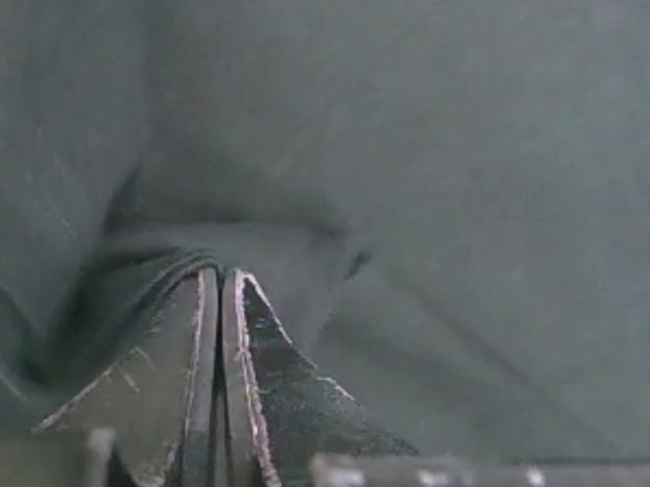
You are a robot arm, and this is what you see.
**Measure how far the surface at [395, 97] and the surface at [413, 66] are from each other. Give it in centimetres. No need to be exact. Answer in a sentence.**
A string stretched from the surface at [395, 97] to the surface at [413, 66] would measure 1 centimeter.

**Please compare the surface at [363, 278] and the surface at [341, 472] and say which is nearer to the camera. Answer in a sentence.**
Between the surface at [341, 472] and the surface at [363, 278], the nearer to the camera turns out to be the surface at [341, 472].

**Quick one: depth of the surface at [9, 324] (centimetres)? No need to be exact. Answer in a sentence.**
The surface at [9, 324] lies at roughly 19 centimeters from the camera.

